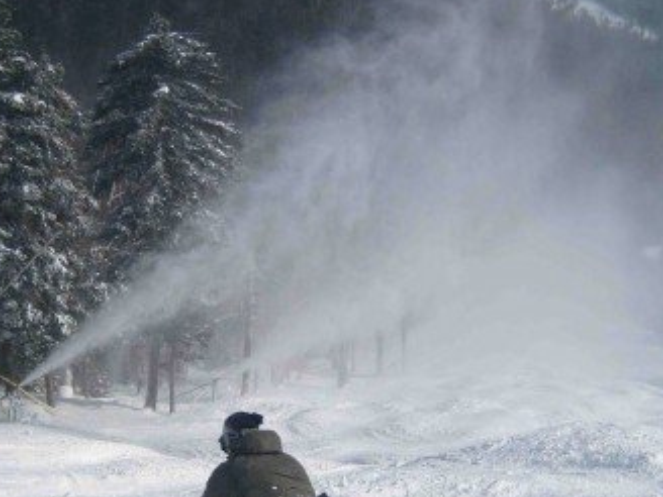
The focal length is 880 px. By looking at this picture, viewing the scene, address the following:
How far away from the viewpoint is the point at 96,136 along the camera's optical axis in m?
30.0

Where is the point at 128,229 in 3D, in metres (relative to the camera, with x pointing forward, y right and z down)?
(28.82, -6.72, -0.64)

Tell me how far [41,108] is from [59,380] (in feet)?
45.8

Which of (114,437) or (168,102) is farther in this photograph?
(168,102)

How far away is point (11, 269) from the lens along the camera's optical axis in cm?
2499

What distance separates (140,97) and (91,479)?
17.2 meters

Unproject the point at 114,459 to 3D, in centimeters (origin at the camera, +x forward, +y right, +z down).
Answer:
(1807, -460, 446)

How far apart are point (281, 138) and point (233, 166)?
89.7 ft

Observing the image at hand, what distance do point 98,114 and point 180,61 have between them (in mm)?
3549

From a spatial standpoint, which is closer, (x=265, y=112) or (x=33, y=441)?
(x=33, y=441)

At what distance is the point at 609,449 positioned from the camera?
59.1 ft

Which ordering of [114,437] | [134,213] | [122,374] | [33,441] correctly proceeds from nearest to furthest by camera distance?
[33,441], [114,437], [134,213], [122,374]

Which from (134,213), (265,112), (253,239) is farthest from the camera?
(265,112)

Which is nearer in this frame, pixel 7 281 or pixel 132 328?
pixel 7 281

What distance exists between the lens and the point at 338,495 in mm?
13856

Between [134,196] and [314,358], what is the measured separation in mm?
39757

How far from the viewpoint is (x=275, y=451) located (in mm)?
5966

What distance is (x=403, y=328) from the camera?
225 feet

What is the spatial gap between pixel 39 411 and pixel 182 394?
2051 cm

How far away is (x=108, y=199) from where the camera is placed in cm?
3063

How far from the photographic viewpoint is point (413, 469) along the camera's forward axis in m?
16.4

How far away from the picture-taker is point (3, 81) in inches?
1015

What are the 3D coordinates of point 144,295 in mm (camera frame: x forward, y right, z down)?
(29688, -6399, 1619)
